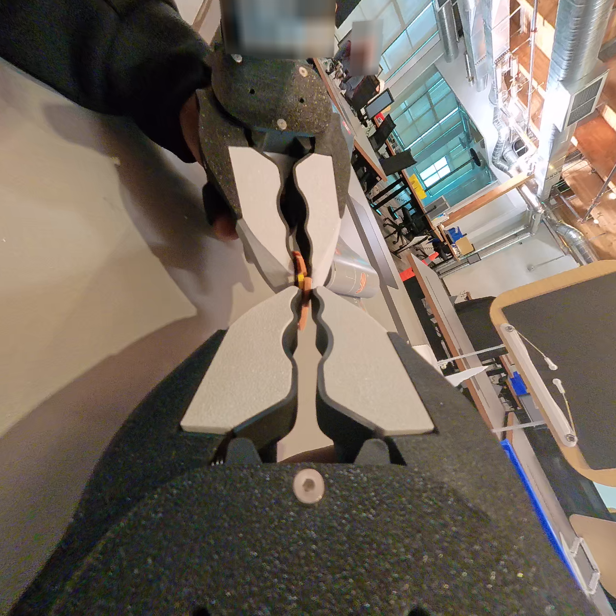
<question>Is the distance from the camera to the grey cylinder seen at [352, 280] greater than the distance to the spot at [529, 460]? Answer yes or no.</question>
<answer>no</answer>
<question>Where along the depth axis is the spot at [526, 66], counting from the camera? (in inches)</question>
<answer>Along the camera's viewing axis, the spot at [526, 66] is 173.6 in out.</answer>
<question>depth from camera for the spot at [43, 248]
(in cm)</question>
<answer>Measured from the camera, the spot at [43, 248] is 13.4 cm away.</answer>
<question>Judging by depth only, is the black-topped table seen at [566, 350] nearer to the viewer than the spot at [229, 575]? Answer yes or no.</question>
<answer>no</answer>
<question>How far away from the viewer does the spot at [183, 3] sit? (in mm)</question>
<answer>The spot at [183, 3] is at a depth of 377 mm.</answer>
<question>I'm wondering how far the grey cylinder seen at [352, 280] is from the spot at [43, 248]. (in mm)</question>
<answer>The distance separating the spot at [43, 248] and the grey cylinder seen at [352, 280] is roughly 283 mm.</answer>
